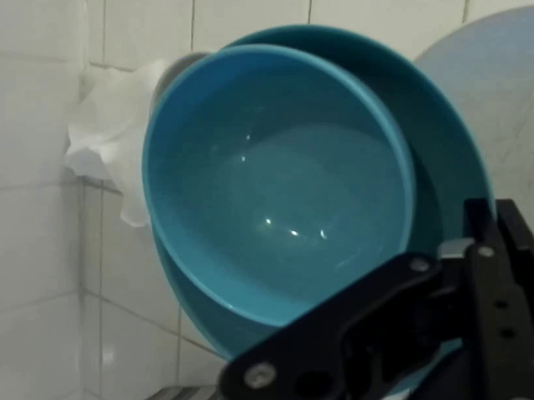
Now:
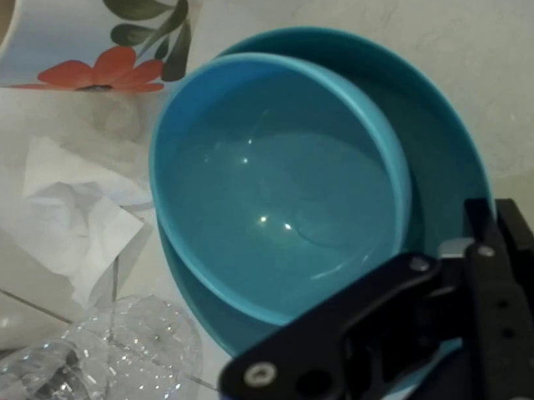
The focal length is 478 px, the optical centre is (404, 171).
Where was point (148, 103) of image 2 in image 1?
hidden
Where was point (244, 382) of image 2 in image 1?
on the gripper
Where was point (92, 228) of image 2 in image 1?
hidden
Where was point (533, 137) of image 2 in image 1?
out of view
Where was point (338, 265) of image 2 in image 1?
hidden
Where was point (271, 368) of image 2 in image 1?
on the gripper
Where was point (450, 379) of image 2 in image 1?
on the gripper
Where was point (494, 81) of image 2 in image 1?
out of view
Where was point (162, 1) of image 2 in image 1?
hidden
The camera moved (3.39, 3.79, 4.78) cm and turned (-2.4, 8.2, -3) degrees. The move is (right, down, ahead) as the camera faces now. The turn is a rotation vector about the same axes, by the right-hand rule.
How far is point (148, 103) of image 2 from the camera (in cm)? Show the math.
Same point in image 1: hidden, so can't triangulate
Depth by eye ≈ 26.8 cm
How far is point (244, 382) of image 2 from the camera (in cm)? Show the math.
Same point in image 1: it moves with the camera, so can't triangulate
Depth by eye ≈ 8.3 cm
